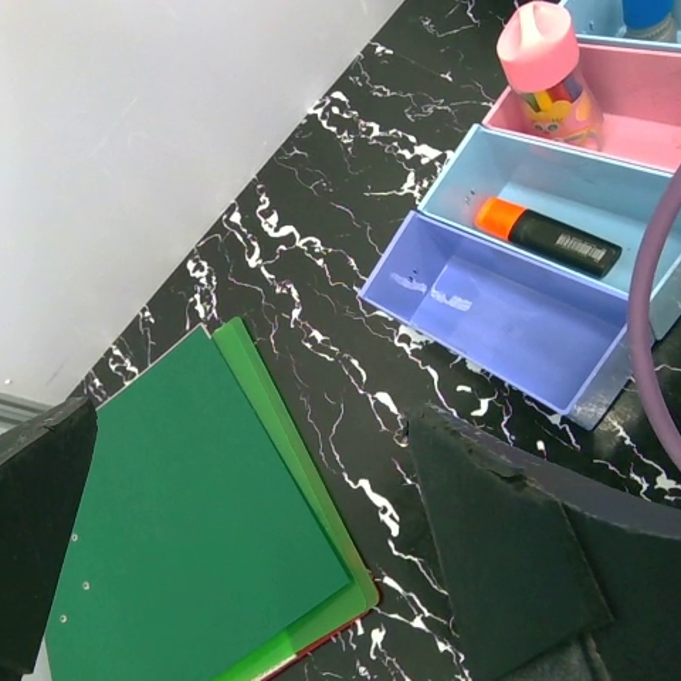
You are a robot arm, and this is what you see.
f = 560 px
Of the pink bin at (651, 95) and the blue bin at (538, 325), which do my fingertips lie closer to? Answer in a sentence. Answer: When the pink bin at (651, 95) and the blue bin at (538, 325) are compared by distance to the fingertips, the closer is the blue bin.
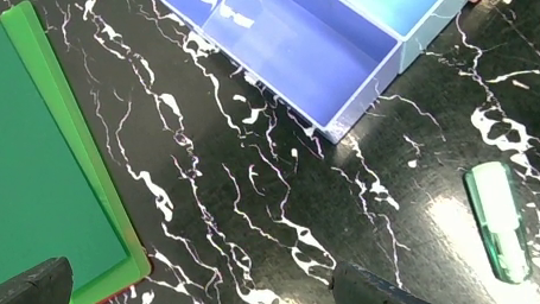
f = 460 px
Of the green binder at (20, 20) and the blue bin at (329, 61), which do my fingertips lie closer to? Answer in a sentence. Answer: When the green binder at (20, 20) and the blue bin at (329, 61) are compared by distance to the fingertips, the closer is the blue bin.
